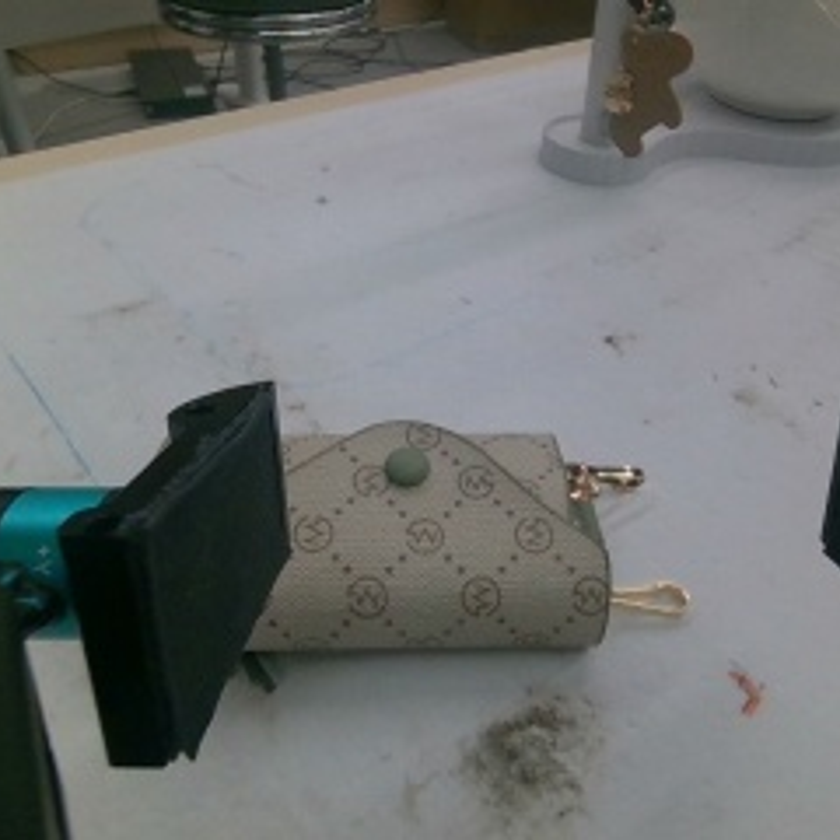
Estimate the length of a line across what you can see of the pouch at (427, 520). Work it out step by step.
Physical span ≈ 5.3 cm
Opposite edges: (426, 424), (429, 648)
Apparent span = √((429 − 426)² + (648 − 424)²) = 224 px
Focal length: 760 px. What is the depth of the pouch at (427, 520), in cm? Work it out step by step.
Distance = focal length × physical span ÷ apparent span = 760 × 5.3 ÷ 224 = 18.0 cm
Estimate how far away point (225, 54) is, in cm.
225.5
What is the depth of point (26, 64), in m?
2.053
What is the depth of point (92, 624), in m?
0.068
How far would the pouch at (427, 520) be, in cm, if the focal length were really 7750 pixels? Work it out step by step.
Distance = focal length × physical span ÷ apparent span = 7750 × 5.3 ÷ 224 = 183.4 cm
